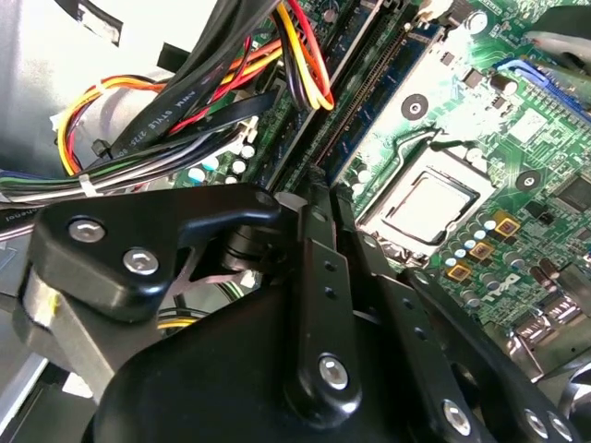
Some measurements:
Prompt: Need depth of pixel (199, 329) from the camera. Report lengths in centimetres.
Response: It's 6.9 centimetres away.

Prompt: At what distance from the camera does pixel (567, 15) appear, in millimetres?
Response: 109 millimetres, roughly.

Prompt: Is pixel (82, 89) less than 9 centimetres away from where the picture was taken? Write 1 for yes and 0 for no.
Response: 0

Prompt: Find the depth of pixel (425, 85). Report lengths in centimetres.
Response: Estimated at 15.6 centimetres.

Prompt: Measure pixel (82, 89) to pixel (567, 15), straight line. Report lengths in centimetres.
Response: My estimate is 19.7 centimetres.

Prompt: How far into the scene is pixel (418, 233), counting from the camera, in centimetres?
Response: That's 19.5 centimetres.

